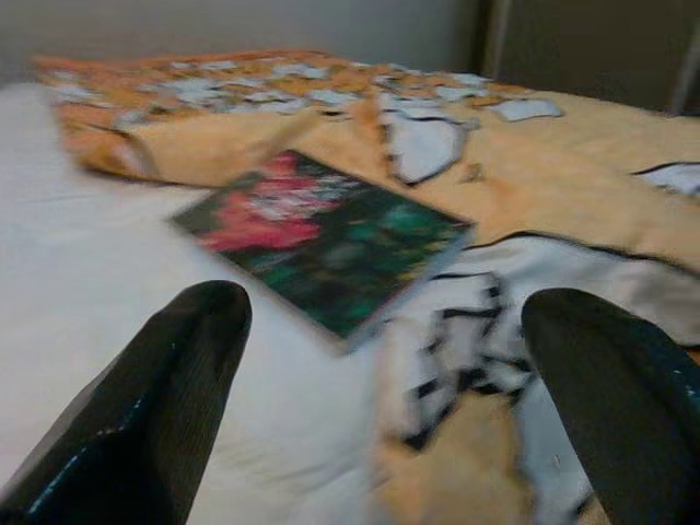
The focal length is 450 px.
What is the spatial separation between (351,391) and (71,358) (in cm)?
15.4

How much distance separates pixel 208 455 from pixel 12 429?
0.182 metres

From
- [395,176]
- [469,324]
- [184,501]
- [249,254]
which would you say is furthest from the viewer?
[395,176]

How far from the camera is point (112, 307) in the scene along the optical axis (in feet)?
0.914

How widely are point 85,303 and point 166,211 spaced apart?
5.22 inches

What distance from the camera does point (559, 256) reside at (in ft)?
0.979

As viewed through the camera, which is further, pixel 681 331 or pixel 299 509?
pixel 681 331

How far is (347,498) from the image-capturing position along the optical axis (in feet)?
0.701

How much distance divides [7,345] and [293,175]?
0.238 metres

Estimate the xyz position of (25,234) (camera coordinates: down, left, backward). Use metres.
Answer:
(-0.023, 0.271, -0.363)

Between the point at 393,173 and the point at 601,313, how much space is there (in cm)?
31.5

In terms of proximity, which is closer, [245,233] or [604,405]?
[604,405]

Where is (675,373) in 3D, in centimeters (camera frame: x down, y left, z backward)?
(1.6, -4.5, -6.3)

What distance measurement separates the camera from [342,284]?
0.288 meters

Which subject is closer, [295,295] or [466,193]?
[295,295]

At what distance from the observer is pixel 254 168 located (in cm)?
40.9

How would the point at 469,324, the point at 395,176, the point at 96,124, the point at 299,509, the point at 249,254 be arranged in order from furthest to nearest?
the point at 96,124 > the point at 395,176 > the point at 249,254 > the point at 469,324 > the point at 299,509

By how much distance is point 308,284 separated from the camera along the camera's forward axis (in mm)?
291

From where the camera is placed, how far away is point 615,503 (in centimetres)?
7.3

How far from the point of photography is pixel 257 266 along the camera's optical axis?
1.014ft

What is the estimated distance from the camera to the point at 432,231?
1.054ft

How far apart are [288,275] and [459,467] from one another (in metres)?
0.156

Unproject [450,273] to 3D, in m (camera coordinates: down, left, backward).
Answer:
(0.008, -0.062, -0.292)
